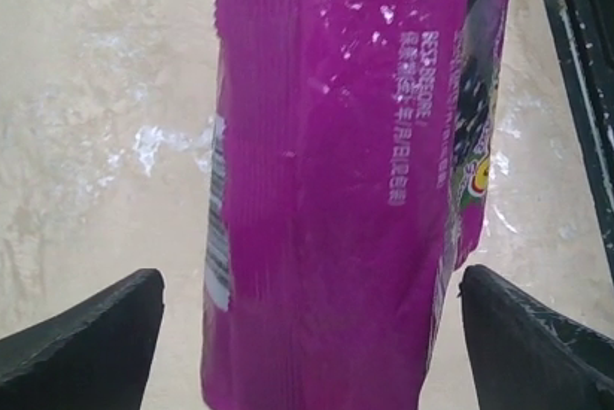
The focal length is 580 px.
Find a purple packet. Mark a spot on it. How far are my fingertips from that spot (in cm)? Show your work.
Where the fingertips would meet: at (310, 281), depth ≈ 14.8 cm
Purple packet: at (333, 252), depth ≈ 11.6 cm
Forward = object depth − fingertip depth = 11.6 − 14.8 = -3.2 cm
Right of the fingertips ≈ 0.6 cm
Down from the fingertips ≈ -1.1 cm
Total distance = √(forward² + right² + down²) = √((-3.2)² + 0.6² + (-1.1)²) = 3.4 cm
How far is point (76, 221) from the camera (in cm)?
36.5
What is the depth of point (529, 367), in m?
0.10
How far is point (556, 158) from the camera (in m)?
0.39
